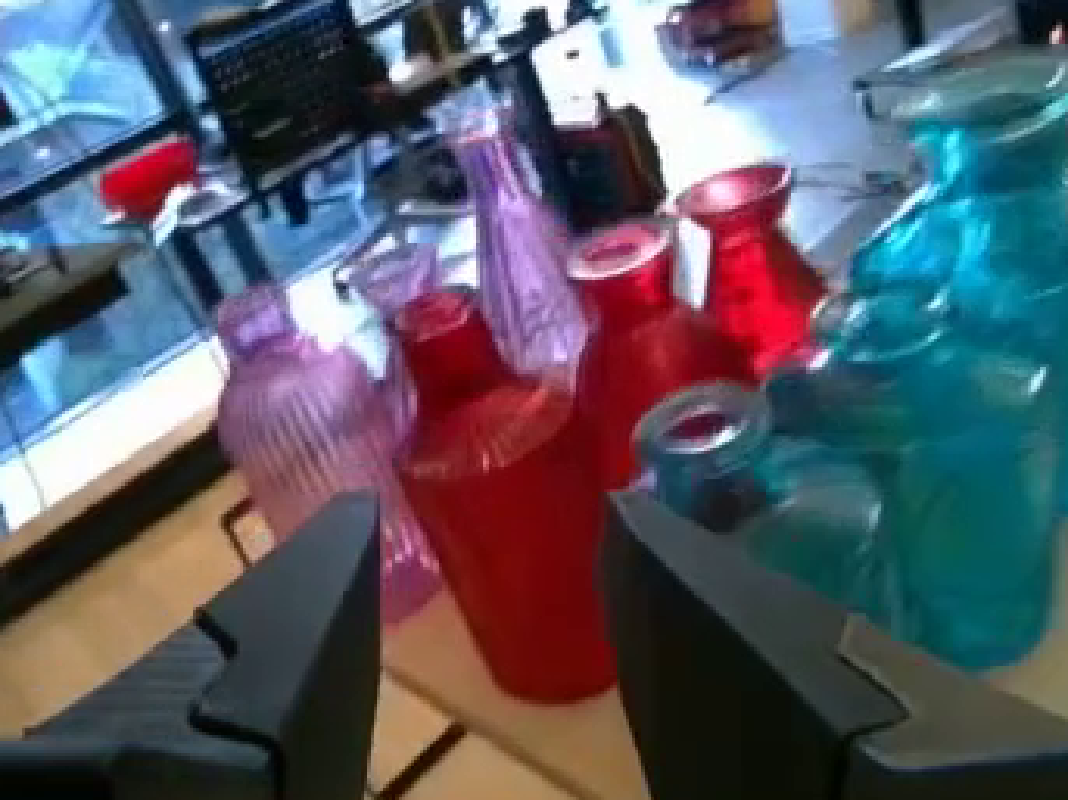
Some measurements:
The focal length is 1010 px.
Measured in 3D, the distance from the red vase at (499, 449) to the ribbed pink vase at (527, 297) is 15.5 cm.
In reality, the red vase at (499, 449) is 5.2 cm wide.
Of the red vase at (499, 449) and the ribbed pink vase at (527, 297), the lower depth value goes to the red vase.
